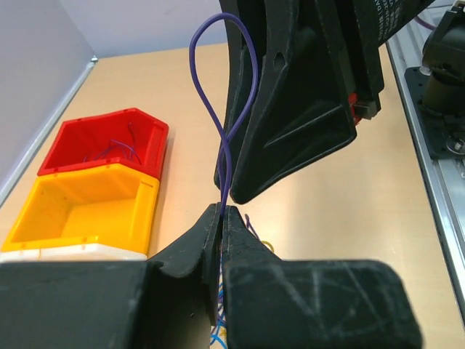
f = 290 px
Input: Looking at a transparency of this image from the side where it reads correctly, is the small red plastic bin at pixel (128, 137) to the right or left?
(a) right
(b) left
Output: (b) left
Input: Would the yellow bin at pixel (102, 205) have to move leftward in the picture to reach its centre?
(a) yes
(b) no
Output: (b) no
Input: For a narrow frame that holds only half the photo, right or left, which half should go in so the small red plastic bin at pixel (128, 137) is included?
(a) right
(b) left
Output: (b) left
